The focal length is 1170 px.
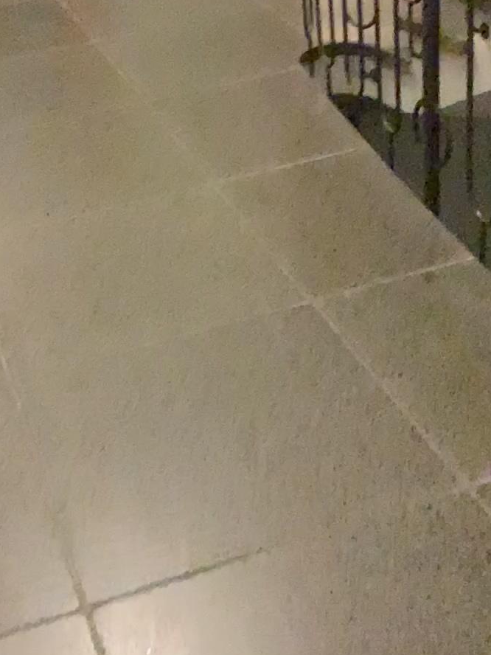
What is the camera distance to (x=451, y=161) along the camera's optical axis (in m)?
2.75

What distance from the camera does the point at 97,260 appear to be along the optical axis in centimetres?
285

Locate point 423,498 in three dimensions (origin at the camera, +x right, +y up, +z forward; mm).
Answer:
(306, -291, 2083)

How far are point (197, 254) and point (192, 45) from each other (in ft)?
5.07

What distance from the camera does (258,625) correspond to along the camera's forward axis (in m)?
1.87

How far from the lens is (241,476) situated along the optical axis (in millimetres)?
2171

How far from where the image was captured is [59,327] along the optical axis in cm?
263

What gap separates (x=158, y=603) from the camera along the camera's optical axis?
1.92m

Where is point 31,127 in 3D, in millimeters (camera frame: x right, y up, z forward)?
(-666, 618, 3582)

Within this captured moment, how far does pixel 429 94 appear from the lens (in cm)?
273

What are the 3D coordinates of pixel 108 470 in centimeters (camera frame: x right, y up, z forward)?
(-25, -26, 221)

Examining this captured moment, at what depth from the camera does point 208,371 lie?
2.45m

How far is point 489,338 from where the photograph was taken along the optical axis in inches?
96.7
